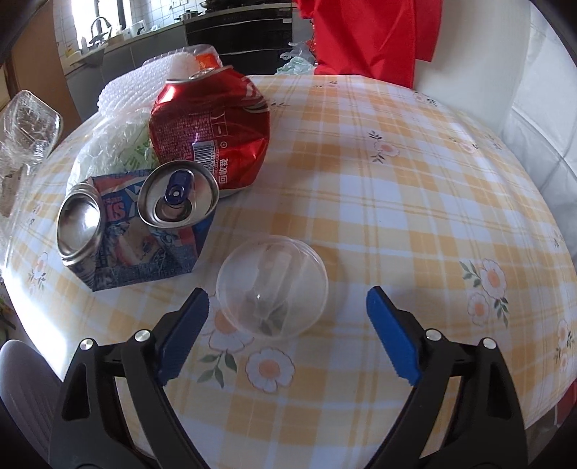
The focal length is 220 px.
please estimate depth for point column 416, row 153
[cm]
22 cm
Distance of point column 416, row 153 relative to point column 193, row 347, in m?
0.28 m
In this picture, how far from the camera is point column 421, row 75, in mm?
327 mm
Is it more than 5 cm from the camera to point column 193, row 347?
yes
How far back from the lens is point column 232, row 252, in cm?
15 cm
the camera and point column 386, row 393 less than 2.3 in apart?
no
